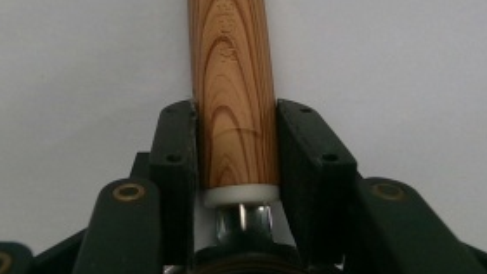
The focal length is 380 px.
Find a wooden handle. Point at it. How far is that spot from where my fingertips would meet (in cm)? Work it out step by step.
Where the fingertips would meet: at (228, 136), depth: about 11.4 cm
Wooden handle: at (229, 49), depth: about 9.3 cm
Ahead = object depth - fingertip depth = 9.3 - 11.4 = -2.1 cm
Right of the fingertips: about -0.1 cm
Down from the fingertips: about -2.3 cm
Straight-line distance = sqrt(ahead^2 + right^2 + down^2) = sqrt((-2.1)^2 + (-0.1)^2 + (-2.3)^2) = 3.1 cm
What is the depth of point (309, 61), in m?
0.122
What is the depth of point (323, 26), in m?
0.125
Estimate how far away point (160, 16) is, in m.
0.126
